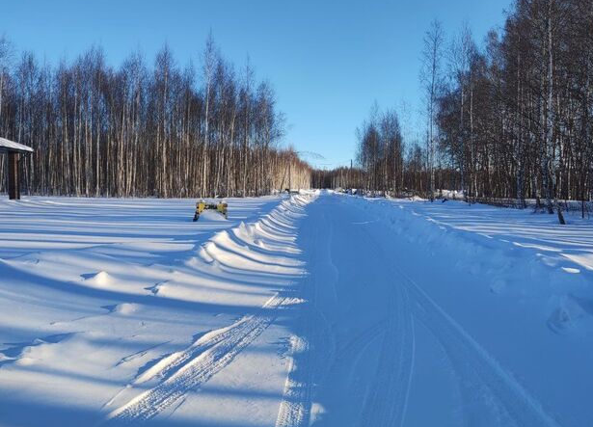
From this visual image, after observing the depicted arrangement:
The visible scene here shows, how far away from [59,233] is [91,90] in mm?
36821

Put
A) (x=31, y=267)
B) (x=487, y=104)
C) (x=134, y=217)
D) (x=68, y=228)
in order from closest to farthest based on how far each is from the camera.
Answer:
(x=31, y=267) → (x=68, y=228) → (x=134, y=217) → (x=487, y=104)

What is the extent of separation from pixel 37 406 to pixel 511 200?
29423 mm

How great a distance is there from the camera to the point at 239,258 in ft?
30.3

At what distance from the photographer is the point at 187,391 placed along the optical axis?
337 centimetres

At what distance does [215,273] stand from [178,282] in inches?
43.7

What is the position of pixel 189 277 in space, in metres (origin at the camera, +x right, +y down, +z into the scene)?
(-1.87, 1.11, 7.02)

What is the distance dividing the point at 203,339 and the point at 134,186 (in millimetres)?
43549

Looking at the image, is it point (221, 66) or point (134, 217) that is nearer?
point (134, 217)

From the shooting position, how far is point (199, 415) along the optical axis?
302cm

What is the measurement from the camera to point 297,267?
29.1 ft

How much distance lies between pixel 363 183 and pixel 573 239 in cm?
6263

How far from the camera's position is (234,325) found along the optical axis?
509cm

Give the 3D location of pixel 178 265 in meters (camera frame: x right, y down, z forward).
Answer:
(-2.19, 0.97, 7.47)

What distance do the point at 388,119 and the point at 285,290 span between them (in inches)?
1869

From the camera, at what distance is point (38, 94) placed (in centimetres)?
4602

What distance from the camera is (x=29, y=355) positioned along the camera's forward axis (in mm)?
3703

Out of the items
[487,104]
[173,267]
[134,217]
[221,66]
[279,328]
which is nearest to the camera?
[279,328]

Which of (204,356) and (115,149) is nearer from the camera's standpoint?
(204,356)

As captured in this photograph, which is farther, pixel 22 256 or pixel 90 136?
pixel 90 136

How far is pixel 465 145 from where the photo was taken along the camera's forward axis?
30324mm

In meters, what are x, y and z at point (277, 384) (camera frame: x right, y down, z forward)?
(-0.17, 1.52, 3.58)

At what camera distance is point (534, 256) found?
6.57 meters
